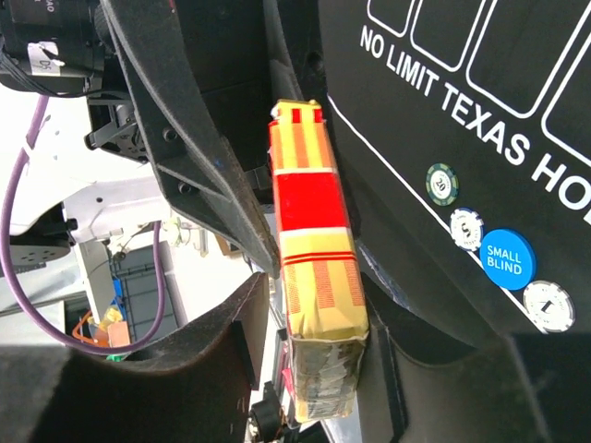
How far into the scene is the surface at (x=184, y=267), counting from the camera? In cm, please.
approximately 242.6 cm
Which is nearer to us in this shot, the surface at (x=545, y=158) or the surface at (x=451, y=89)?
the surface at (x=545, y=158)
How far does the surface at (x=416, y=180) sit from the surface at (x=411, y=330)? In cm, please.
approximately 33.8 cm
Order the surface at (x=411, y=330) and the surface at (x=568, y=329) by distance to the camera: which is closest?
the surface at (x=411, y=330)
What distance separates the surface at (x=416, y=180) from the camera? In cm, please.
approximately 40.3 cm
